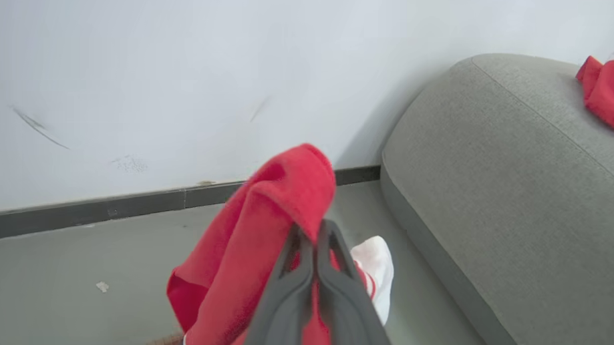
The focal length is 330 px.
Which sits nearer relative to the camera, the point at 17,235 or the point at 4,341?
the point at 4,341

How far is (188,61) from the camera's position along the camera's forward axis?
0.381m

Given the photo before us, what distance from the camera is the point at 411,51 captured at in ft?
1.640

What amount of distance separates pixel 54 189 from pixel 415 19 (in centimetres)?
54.2

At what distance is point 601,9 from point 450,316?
0.667 m

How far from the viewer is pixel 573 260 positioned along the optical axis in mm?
338

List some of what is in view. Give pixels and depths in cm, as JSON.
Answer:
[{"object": "small pale scrap", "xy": [102, 285], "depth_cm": 42.1}, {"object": "grey fabric sofa", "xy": [561, 219], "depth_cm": 34.8}]

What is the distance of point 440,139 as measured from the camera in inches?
18.93

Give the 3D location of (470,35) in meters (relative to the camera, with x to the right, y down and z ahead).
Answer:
(0.269, -0.224, 0.524)

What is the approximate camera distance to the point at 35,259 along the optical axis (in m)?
0.422

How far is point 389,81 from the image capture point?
530 mm

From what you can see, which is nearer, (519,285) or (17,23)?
(17,23)

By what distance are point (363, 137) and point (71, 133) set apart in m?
0.442

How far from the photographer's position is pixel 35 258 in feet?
1.389

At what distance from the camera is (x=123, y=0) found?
312 millimetres

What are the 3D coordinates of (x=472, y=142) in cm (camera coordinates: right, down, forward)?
(22.9, -4.1, 43.8)

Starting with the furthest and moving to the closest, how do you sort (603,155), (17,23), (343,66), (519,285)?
(343,66) > (519,285) > (603,155) > (17,23)

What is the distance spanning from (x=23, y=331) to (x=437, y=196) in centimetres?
55.8
